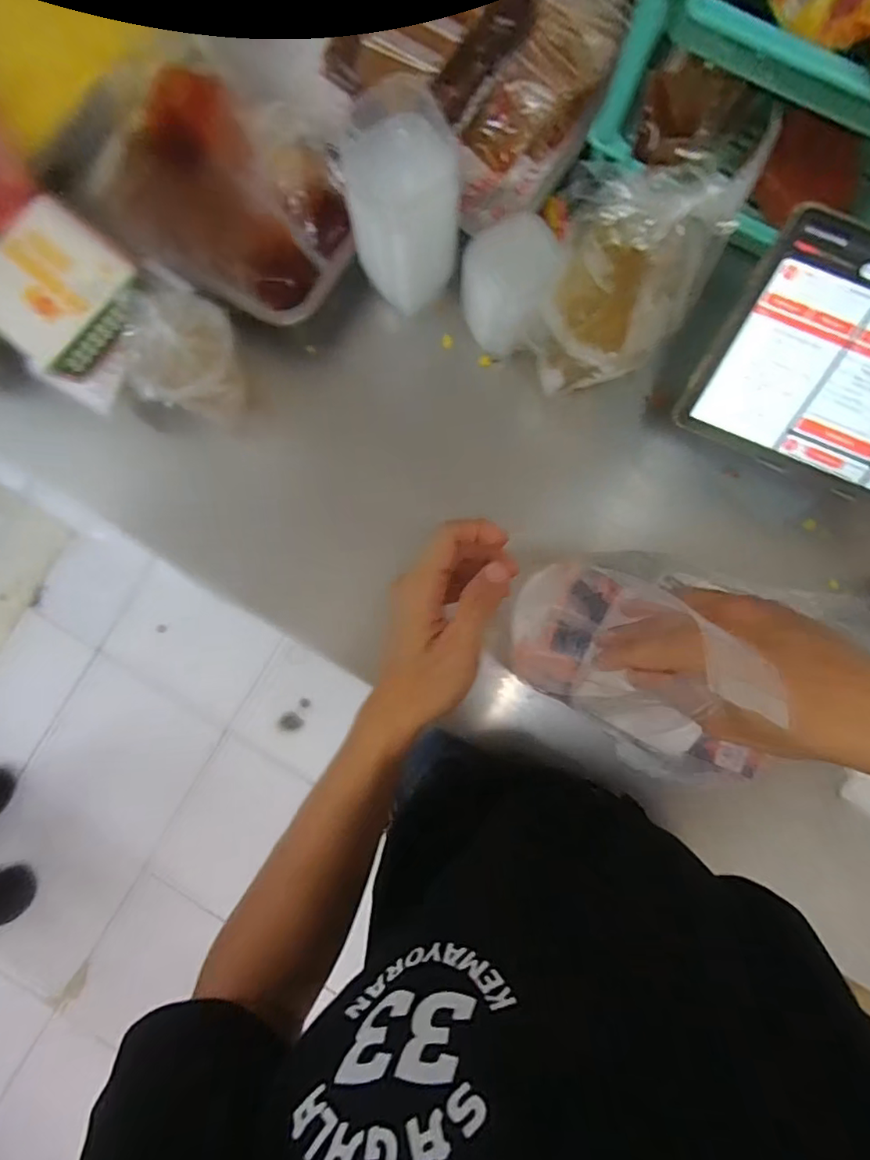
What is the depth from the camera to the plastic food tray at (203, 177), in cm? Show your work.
Edge pixels: (108, 136), (349, 265)
Actual size across the view ≈ 26.4 cm
Size in pixels = √((349 − 108)² + (265 − 136)²) = 273 px
Focal length ≈ 520 px
Depth = focal length × actual size / size in pixels = 520 × 26.4 / 273 = 50.3 cm
